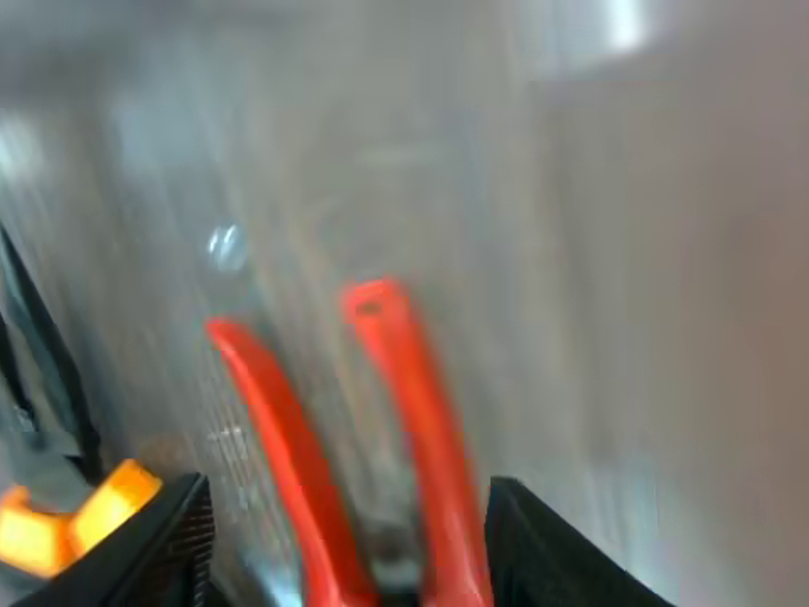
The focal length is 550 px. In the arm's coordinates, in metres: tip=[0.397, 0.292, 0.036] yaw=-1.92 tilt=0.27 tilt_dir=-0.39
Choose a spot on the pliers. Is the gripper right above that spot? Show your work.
Pliers: pixel (380, 314)
Going straight down, the gripper lands at: (348, 410)
Error right in the image ≈ 0.008 m
Error up in the image ≈ 0.026 m
Image right, in the arm's axes = (cos(yaw), sin(yaw)) = (cos(-1.92), sin(-1.92)) = (-0.342, -0.940)
Image up, in the arm's axes = (-sin(yaw), cos(yaw)) = (0.940, -0.342)
Move = error right · image right + error up · image up = 0.008 · (-0.342, -0.940) + 0.026 · (0.940, -0.342) = (0.022, -0.016) m
Goal = tip + move = (0.397, 0.292) + (0.022, -0.016) = (0.419, 0.276) m
Length of the move = √(0.022² + (-0.016)²) = 0.027 m
Lined up (within 0.02 m)? 0.027 ≥ 0.02, so no
